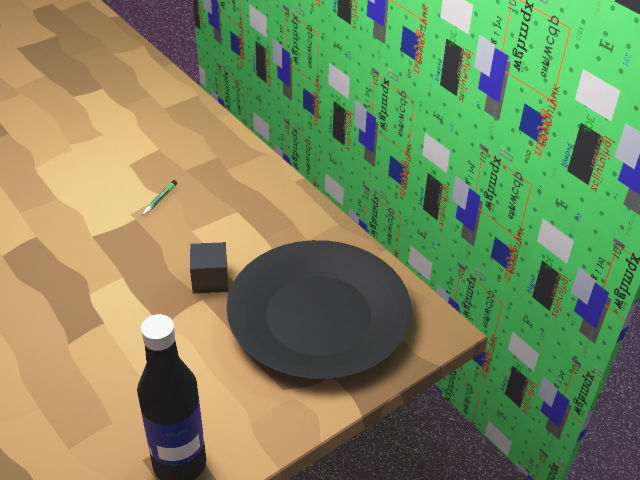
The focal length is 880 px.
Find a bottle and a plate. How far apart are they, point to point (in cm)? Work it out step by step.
Bottle: at (170, 405), depth ≈ 86.1 cm
Plate: at (318, 309), depth ≈ 114.3 cm
Offset across the image ≈ 16.2 cm
Depth offset = 114.3 − 86.1 = 28.2 cm
Distance = √(offset across the image² + depth offset²) = √(16.2² + 28.2²) = 32.5 cm
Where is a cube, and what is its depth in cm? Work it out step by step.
Position in the image: (208, 267)
Opposite edges: (207, 243), (210, 292)
Apparent size = √((210 − 207)² + (292 − 243)²) = 49 px
Real size ≈ 6.5 cm
Distance = focal length × real size ÷ apparent size = 880 × 6.5 ÷ 49 = 116.7 cm
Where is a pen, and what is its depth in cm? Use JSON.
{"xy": [160, 196], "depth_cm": 129.0}
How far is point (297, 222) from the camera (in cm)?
126.8
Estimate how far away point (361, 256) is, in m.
1.192
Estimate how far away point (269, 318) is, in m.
1.130
